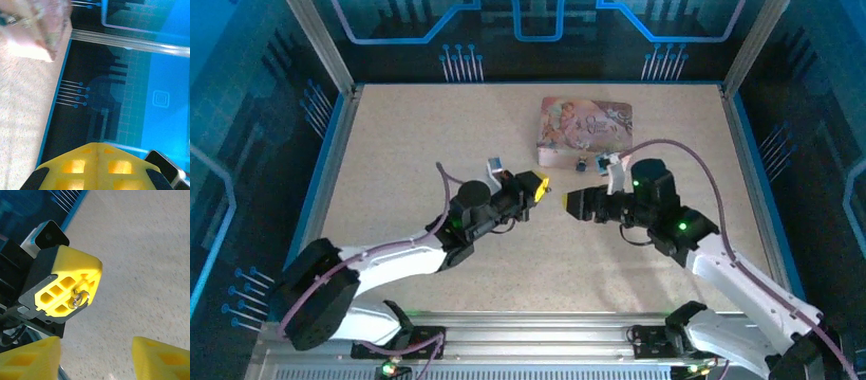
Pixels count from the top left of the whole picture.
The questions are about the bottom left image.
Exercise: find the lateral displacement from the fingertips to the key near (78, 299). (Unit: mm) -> 15 mm to the left.
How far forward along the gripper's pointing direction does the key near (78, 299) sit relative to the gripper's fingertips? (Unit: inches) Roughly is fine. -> Roughly 2 in ahead of the tips.
